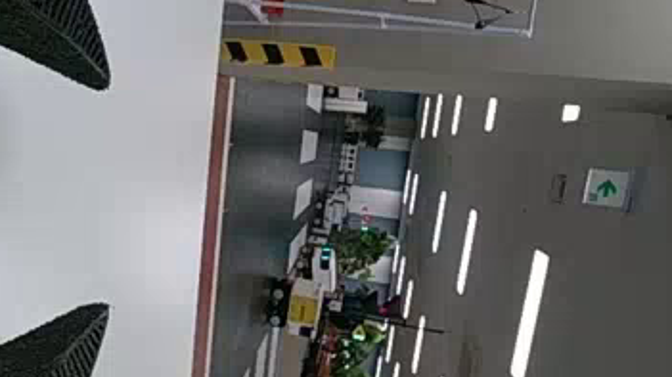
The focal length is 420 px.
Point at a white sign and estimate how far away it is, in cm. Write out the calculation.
Position in the image: (605, 192)
Endpoints: (605, 205), (609, 170)
Size in pixels = sqrt((609 - 605)**2 + (205 - 170)**2) = 35 px
True size ~ 21.6 cm
Distance from the camera = focal length * true size / size in pixels = 420 * 21.6 / 35 = 259.2 cm
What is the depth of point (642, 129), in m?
2.563
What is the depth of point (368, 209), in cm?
1358.5
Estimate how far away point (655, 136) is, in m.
2.438
